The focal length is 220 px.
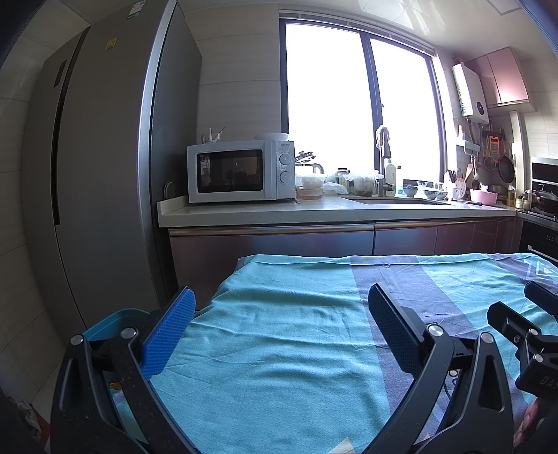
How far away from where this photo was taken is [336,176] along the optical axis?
1265 mm

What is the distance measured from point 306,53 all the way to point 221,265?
4.872 ft

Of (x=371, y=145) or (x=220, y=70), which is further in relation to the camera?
(x=371, y=145)

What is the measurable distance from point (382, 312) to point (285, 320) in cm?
20.7

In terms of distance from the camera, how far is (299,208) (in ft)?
2.419

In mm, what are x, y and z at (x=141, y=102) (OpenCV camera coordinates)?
(-432, -382, 477)

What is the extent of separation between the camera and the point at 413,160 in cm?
140.8

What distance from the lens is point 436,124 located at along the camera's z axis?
135.2cm

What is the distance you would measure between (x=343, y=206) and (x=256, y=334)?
0.614 m

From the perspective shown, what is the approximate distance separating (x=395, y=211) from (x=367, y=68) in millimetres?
1256

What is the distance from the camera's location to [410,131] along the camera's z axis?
1.355 meters

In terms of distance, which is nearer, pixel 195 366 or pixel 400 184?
pixel 195 366

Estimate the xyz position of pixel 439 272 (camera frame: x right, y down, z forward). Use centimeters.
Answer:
(34.6, 10.3, 36.8)

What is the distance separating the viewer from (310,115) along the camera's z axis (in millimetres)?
1270

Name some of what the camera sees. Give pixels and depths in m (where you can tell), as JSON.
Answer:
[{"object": "blue bin", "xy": [107, 322]}, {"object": "tall grey refrigerator", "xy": [104, 174], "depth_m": 0.504}, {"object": "kitchen counter", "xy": [314, 211], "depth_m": 0.694}, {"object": "white microwave", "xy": [241, 171], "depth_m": 0.838}]

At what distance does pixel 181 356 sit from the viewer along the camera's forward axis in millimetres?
191

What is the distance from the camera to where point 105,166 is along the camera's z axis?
49.9cm

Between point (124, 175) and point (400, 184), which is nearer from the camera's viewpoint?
point (124, 175)
